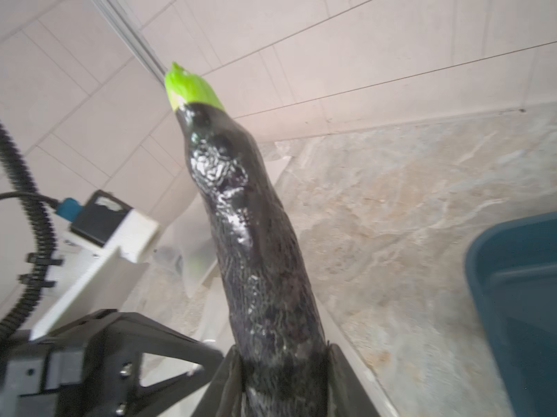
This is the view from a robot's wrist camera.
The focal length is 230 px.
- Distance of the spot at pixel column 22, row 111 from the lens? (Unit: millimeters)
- Estimated at 488 millimeters.
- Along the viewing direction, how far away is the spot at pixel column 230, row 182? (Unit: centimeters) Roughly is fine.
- Maybe 8 centimeters.
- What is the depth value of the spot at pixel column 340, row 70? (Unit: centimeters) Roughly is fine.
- The camera is 46 centimeters from the spot at pixel column 340, row 70.
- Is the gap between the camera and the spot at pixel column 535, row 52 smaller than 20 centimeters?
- no
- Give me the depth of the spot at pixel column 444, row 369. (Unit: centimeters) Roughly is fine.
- About 23 centimeters.
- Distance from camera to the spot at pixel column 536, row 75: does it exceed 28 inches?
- no
